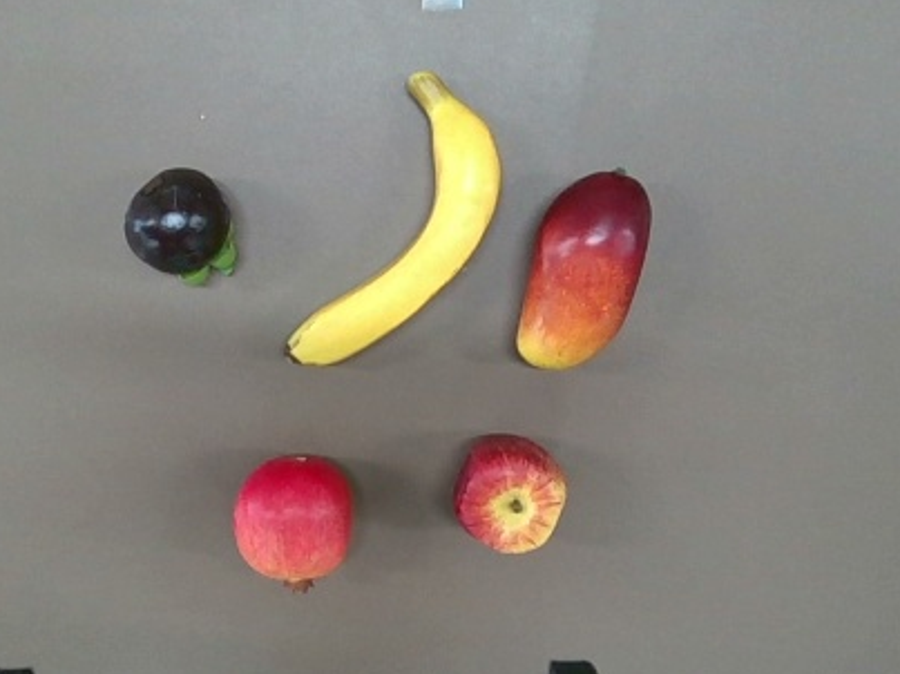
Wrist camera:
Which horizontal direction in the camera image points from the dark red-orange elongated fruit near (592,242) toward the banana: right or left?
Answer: Left.
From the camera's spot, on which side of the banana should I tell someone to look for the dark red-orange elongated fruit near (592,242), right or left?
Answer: Right.
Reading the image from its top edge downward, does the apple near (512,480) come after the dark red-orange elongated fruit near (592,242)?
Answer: Yes.
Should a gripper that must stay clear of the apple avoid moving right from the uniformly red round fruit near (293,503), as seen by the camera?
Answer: Yes.
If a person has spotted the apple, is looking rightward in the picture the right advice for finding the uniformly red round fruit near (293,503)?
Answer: No.
